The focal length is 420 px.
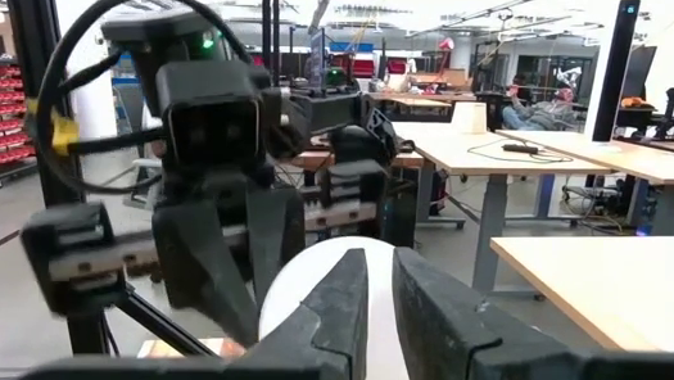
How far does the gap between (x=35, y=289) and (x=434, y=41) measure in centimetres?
410.0

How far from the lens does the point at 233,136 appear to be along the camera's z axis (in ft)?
0.69

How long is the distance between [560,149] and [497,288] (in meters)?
0.83

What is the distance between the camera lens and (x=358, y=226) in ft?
0.83

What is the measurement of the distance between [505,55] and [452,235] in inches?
97.91

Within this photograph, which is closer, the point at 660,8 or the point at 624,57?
the point at 624,57

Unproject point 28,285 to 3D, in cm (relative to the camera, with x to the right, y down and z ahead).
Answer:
(-163.4, 50.7, 217.2)

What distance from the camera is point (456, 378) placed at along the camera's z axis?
2.53 inches

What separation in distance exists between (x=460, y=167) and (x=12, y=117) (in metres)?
3.96

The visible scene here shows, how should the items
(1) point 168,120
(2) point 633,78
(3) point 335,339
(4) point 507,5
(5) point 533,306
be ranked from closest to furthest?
(3) point 335,339 < (1) point 168,120 < (5) point 533,306 < (2) point 633,78 < (4) point 507,5

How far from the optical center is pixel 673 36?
128.54 inches

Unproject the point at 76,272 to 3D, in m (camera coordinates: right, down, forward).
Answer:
(-0.120, 0.038, 0.189)

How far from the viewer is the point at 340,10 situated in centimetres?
439.1

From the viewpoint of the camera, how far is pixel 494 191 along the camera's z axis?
6.518 ft

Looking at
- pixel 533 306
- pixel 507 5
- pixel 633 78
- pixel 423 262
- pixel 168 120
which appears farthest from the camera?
pixel 507 5

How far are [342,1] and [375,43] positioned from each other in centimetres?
53.9

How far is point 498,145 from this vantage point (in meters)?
2.28

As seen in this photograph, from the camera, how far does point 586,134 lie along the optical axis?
2635mm

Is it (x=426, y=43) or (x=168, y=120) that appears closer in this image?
(x=168, y=120)

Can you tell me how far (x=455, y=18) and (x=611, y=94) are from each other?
2.30 m

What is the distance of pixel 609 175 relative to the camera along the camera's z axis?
1.98 m

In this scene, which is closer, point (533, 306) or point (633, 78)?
point (533, 306)

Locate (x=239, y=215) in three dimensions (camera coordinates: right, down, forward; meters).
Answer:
(-0.049, 0.013, 0.210)
